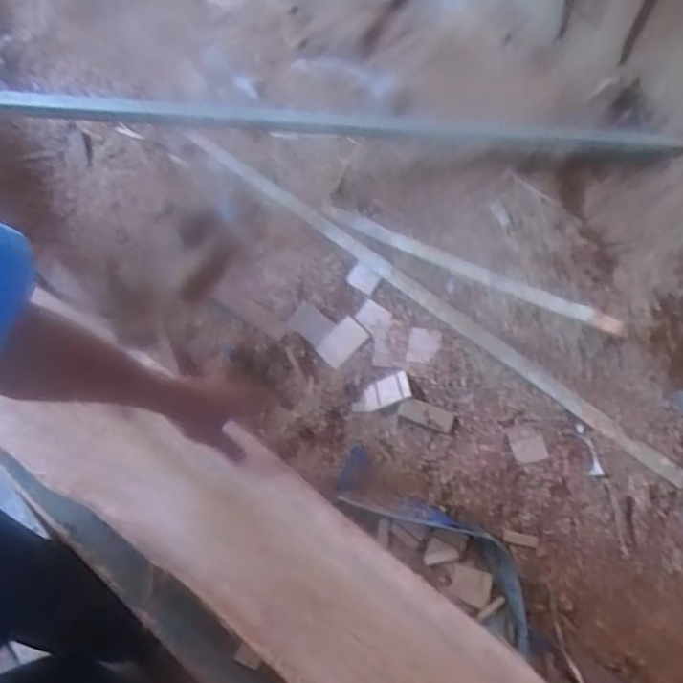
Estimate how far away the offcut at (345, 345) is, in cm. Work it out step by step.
Endpoints: (359, 324), (324, 360)
Physical size ≈ 11.1 cm
Size in pixels = √((359 − 324)² + (360 − 324)²) = 50 px
Focal length ≈ 640 px
Depth = focal length × physical size / size in pixels = 640 × 11.1 / 50 = 142.1 cm
